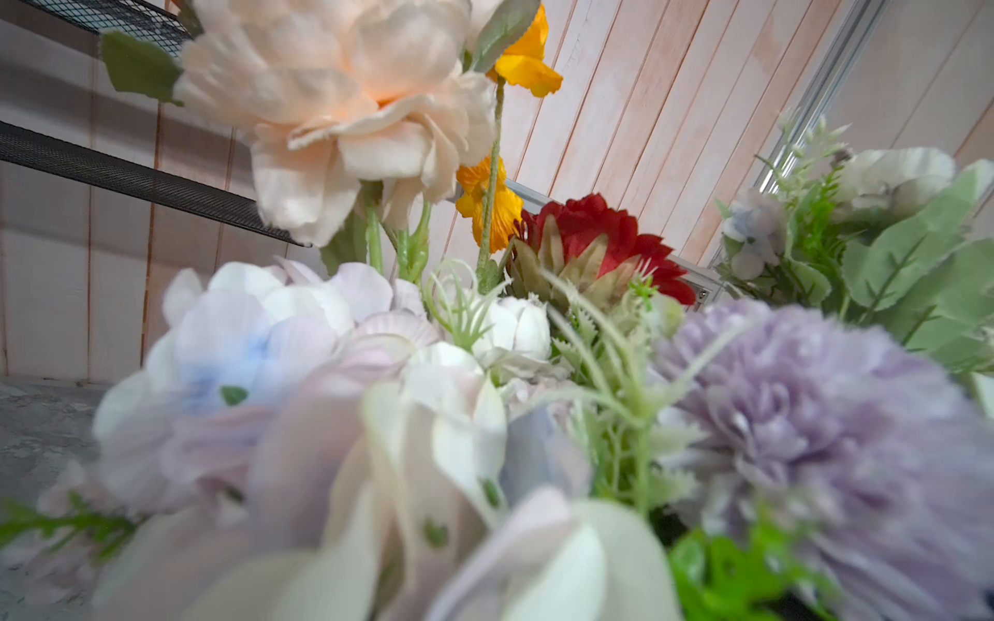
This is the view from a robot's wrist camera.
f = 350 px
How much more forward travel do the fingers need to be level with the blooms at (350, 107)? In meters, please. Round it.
0.04

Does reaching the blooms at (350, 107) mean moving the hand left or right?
left

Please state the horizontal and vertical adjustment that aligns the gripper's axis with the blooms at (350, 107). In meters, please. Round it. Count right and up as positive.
[-0.03, 0.09]

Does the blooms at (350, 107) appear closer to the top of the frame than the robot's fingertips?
yes

